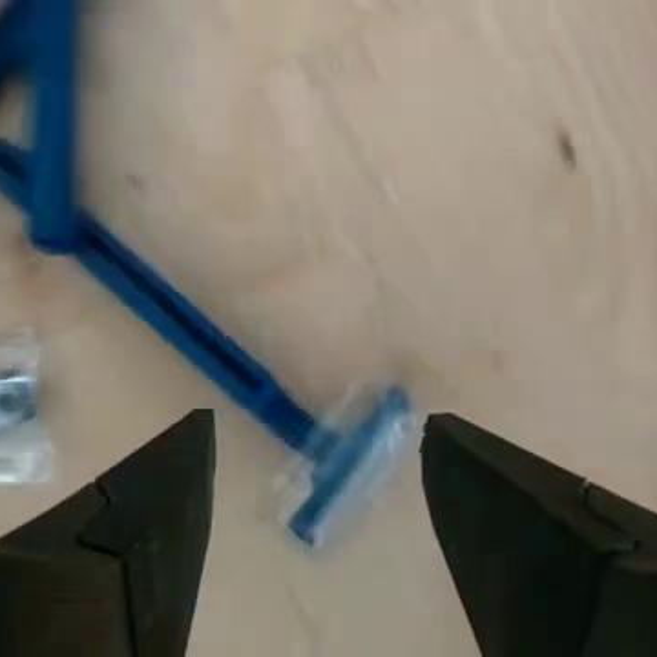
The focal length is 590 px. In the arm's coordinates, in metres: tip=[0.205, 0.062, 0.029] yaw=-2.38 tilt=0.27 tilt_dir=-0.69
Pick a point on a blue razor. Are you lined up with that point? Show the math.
Blue razor: at (201, 356)
Spot straight below the gripper: (306, 391)
Error right in the image ~ -0.025 m
Error up in the image ~ 0.010 m
Image right, in the arm's axes = (cos(yaw), sin(yaw)) = (cos(-2.38), sin(-2.38)) = (-0.724, -0.690)
Image up, in the arm's axes = (-sin(yaw), cos(yaw)) = (0.690, -0.724)
Move = error right * image right + error up * image up = -0.025 * (-0.724, -0.690) + 0.010 * (0.690, -0.724) = (0.025, 0.010) m
New position = tip + move = (0.205, 0.062) + (0.025, 0.010) = (0.230, 0.072) m
Length of the move = sqrt(0.025**2 + 0.010**2) = 0.027 m
Lined up (within 0.02 m)? 0.027 >= 0.02, so no
